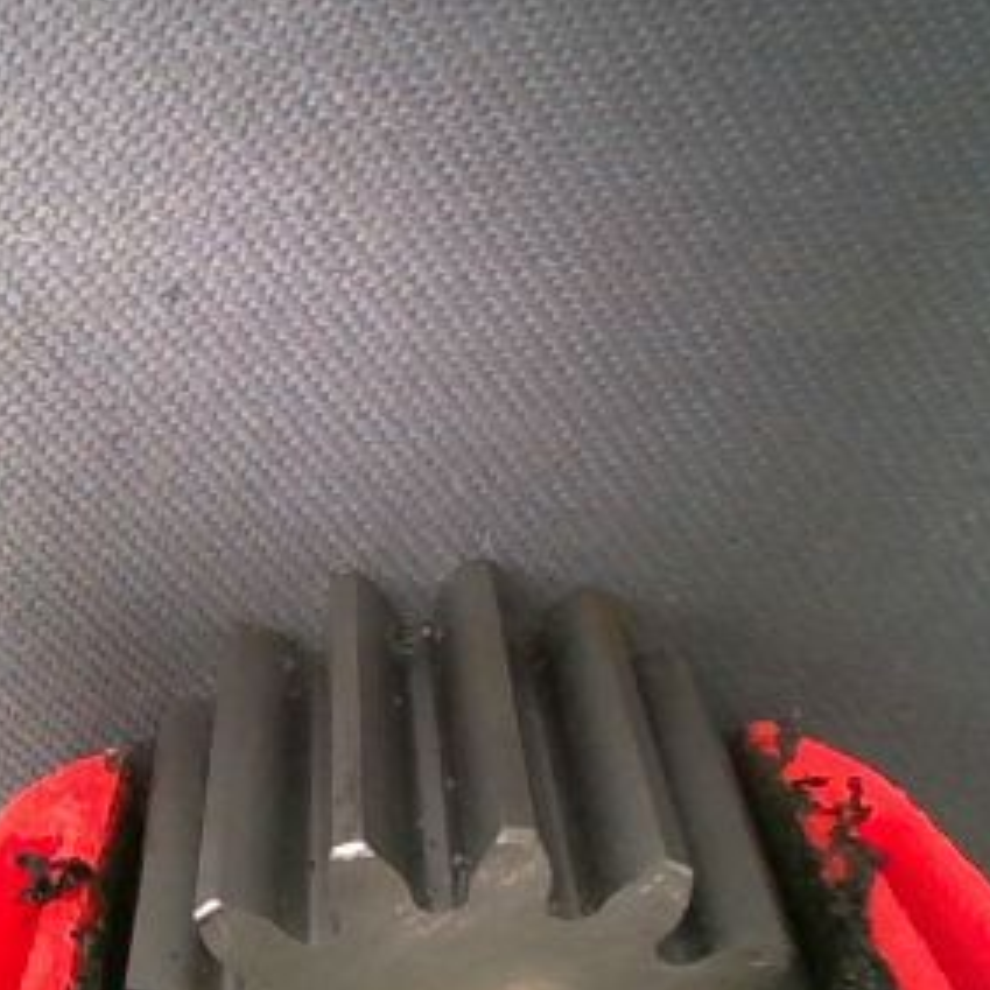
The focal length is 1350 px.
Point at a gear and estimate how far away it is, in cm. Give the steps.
Pixel: (467, 981)
Edge pixels: (139, 911), (786, 930)
Span in the image = √((786 − 139)² + (930 − 911)²) = 647 px
Actual span ≈ 3.6 cm
Distance = focal length × actual span / span in the image = 1350 × 3.6 / 647 = 7.5 cm
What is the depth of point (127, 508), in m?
0.09
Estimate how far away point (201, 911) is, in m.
0.07
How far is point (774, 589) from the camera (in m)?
0.09
